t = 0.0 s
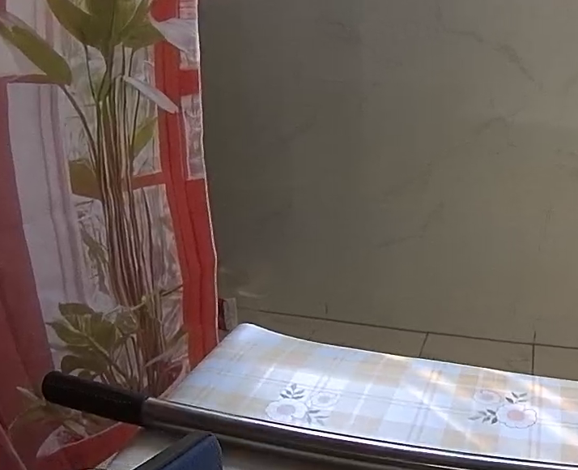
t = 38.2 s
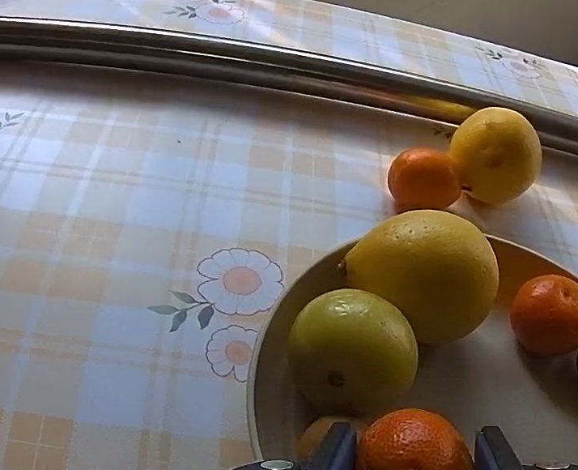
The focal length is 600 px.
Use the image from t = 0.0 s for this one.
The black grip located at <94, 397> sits 53cm from the camera.
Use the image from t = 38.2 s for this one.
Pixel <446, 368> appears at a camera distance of 25cm.
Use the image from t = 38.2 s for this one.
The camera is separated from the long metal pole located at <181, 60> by 36cm.
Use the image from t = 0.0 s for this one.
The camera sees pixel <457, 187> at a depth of 153cm.
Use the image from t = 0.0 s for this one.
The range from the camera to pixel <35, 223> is 79cm.
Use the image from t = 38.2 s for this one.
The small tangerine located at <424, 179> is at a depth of 31cm.
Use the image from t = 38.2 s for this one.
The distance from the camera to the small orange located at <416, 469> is 12cm.
